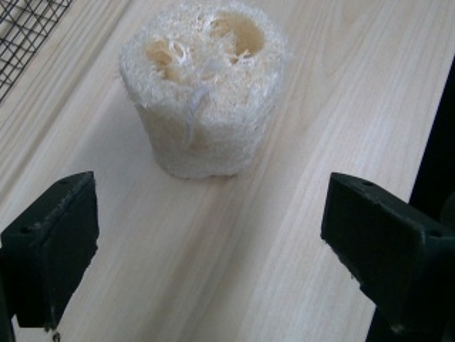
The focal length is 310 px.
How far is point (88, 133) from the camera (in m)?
0.187
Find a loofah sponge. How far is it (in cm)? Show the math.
Location: (202, 60)
Edges: (128, 93), (281, 87)
Size in the image = sqrt((281 - 128)^2 + (93 - 87)^2) = 153 px
Actual size ≈ 5.4 cm
Depth = focal length * actual size / size in the image = 310 * 5.4 / 153 = 10.9 cm
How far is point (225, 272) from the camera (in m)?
0.165
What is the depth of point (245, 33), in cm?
11.7
